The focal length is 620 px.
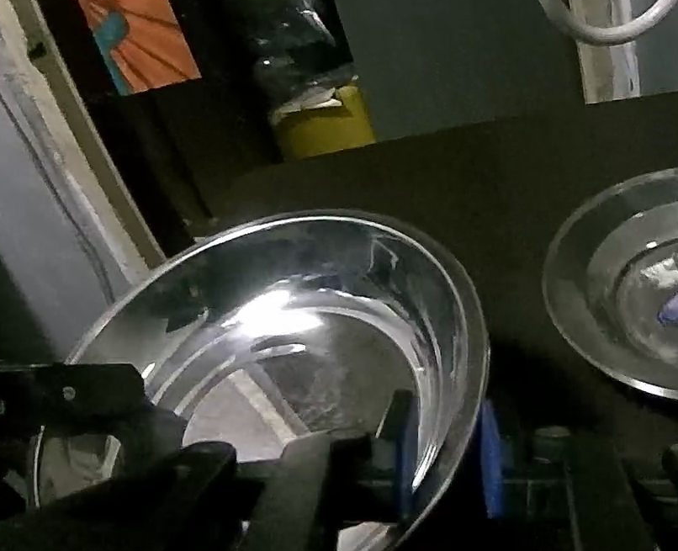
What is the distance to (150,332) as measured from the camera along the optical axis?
0.239 metres

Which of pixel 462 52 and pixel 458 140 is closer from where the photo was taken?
pixel 458 140

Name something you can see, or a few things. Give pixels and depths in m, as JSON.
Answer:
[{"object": "table", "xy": [521, 176], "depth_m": 0.394}]

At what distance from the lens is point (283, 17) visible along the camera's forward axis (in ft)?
5.263

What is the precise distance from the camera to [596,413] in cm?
24.5

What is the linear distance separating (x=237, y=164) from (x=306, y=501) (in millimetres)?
1700

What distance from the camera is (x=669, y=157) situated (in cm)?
35.6

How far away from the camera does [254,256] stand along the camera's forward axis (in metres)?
0.247

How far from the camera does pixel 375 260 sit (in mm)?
225

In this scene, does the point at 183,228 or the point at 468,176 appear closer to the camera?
the point at 468,176

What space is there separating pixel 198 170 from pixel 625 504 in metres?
1.789

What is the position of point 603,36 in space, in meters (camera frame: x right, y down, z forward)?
(0.250, -0.233, 0.534)

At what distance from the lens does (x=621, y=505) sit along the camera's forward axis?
69mm

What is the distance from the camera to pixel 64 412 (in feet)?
0.557

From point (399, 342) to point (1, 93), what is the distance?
31.83 inches

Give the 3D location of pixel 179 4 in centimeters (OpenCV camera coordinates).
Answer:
(-42.4, -67.0, 144.3)

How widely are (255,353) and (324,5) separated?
157.0cm

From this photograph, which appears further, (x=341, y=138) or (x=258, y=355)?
(x=341, y=138)
